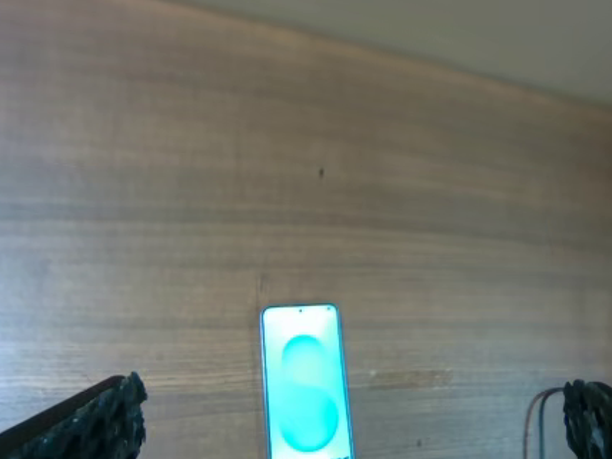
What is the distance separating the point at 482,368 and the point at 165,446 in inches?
11.60

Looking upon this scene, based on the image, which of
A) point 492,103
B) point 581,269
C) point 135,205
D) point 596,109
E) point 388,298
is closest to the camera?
point 135,205

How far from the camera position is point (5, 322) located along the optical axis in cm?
35.9

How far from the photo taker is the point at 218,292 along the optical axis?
0.405 metres

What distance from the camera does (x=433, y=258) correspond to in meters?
0.473

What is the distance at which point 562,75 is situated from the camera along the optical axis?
0.589 meters

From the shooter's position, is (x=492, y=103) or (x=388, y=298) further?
(x=492, y=103)

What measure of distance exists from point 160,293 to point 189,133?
153 millimetres

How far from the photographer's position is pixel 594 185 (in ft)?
1.897

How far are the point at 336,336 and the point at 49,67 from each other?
0.347 metres

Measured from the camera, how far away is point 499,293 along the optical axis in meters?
0.478

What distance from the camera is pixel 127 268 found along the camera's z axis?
394 millimetres

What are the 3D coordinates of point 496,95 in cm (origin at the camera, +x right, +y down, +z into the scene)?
(25.1, -17.7, 58.4)

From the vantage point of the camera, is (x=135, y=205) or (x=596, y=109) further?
(x=596, y=109)

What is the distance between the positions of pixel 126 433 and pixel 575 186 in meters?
0.618

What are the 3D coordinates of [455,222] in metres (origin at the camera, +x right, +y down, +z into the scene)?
(0.165, -0.008, 0.496)

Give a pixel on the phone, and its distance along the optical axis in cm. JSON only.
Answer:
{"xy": [302, 396], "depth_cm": 38.4}

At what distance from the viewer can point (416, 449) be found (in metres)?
0.398
